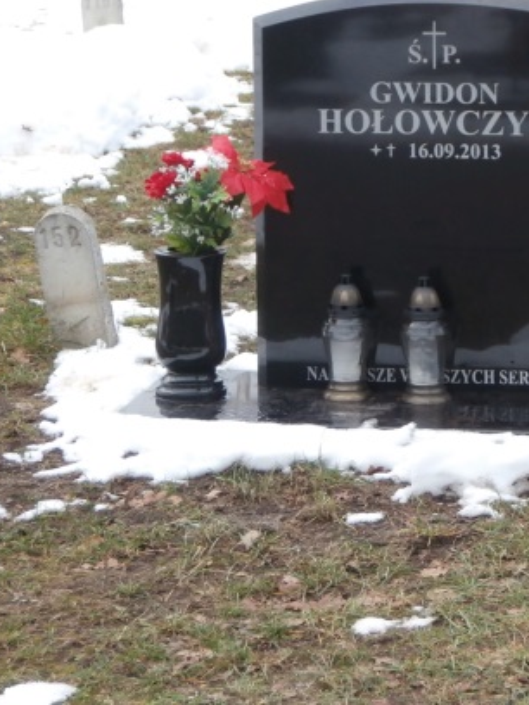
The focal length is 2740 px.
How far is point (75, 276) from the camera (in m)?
5.643
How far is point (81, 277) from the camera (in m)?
5.643
